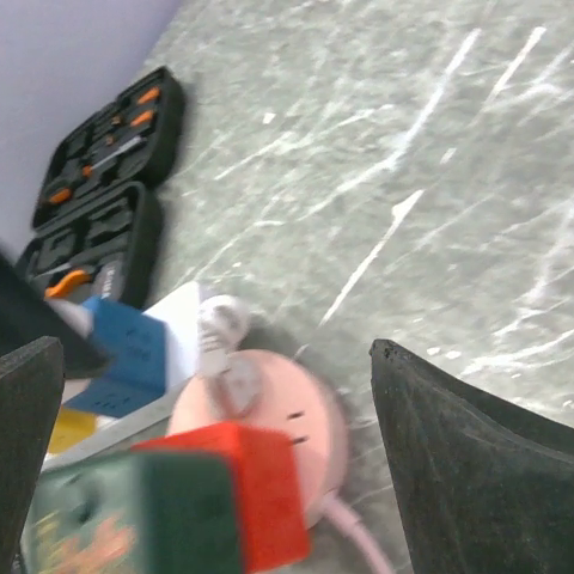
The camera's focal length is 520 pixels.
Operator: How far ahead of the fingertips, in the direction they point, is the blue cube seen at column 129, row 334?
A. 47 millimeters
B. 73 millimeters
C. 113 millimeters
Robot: C
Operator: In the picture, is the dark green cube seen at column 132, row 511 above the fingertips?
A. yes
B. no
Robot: B
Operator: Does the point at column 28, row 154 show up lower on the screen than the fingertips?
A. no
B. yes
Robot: A
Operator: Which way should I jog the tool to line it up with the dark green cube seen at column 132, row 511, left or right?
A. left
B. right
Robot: A
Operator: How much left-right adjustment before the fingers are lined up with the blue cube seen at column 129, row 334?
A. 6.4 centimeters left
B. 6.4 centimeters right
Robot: A
